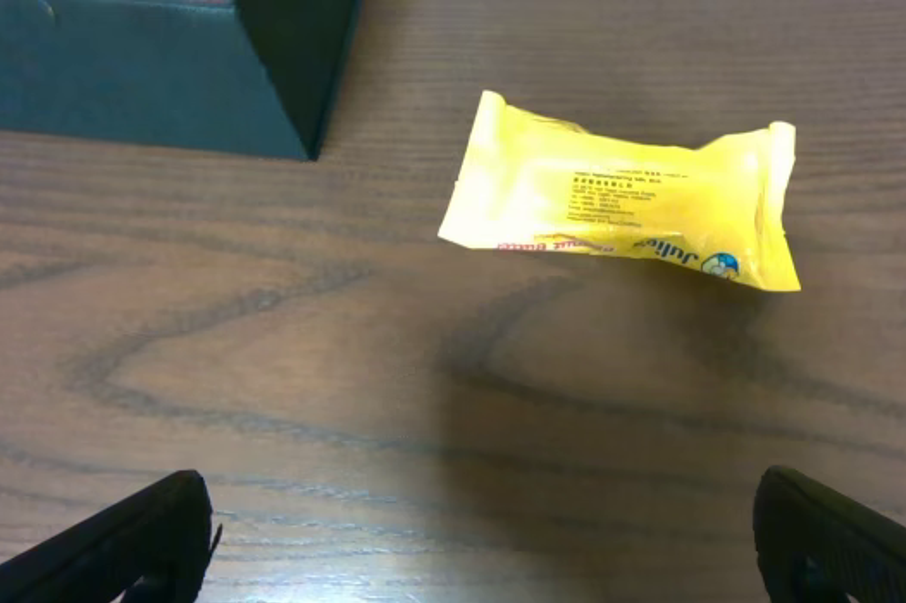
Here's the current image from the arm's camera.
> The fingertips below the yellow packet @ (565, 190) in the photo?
Yes.
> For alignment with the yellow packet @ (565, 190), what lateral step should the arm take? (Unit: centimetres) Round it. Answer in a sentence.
The lateral move that lines the hand up with the yellow packet is 3 centimetres right.
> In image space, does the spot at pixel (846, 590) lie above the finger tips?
No.
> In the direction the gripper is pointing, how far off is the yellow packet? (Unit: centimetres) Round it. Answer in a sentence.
The approach depth from the fingertips to the yellow packet is about 13 centimetres.
